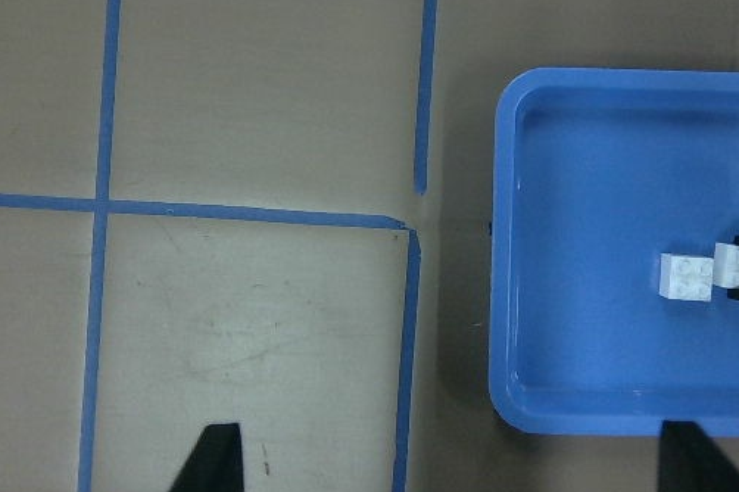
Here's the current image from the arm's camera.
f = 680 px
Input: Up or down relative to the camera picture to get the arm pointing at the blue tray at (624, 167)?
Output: up
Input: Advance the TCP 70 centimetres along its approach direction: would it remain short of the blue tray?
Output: no
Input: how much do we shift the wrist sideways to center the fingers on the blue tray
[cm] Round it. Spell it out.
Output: right: sixteen centimetres
